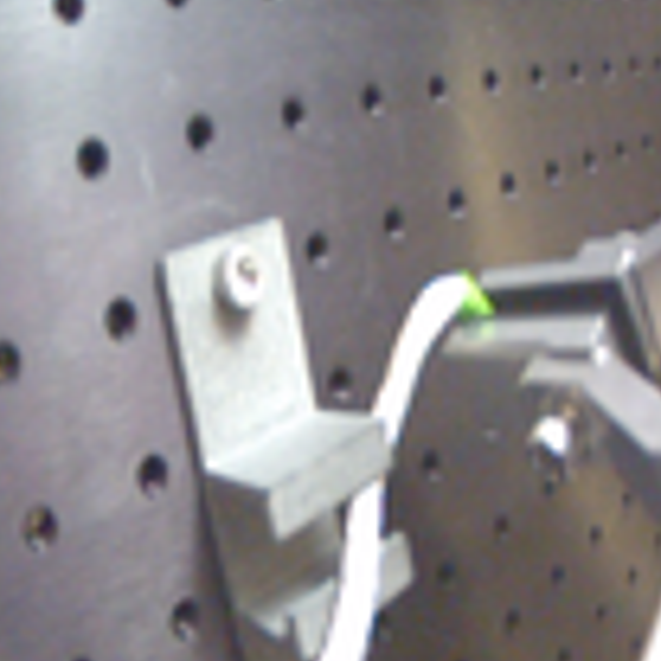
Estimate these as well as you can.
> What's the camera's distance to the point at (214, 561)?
About 139 mm.
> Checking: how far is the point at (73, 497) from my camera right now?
Somewhere near 121 mm.
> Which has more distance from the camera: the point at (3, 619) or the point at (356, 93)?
The point at (356, 93) is the farther one.
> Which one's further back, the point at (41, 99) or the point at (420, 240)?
the point at (420, 240)
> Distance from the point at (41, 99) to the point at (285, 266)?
Straight line: 58 mm.
